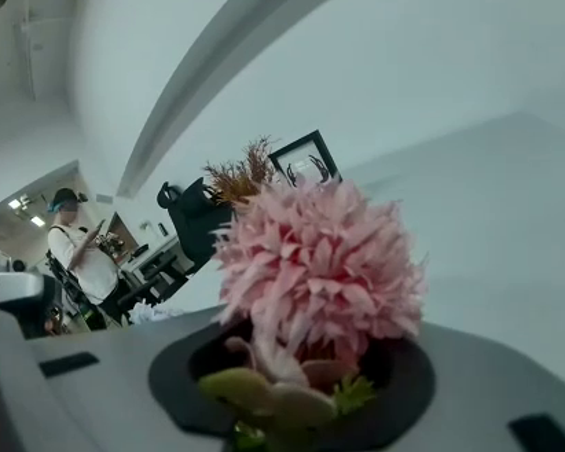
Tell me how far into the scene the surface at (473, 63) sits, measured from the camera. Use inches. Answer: 13.4 inches
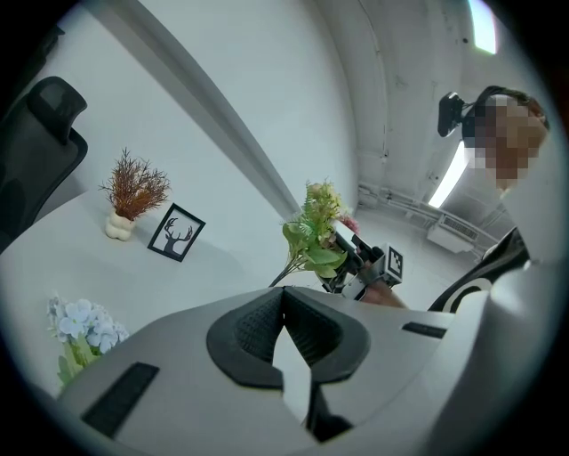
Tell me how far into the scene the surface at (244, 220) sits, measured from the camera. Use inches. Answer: 42.0 inches
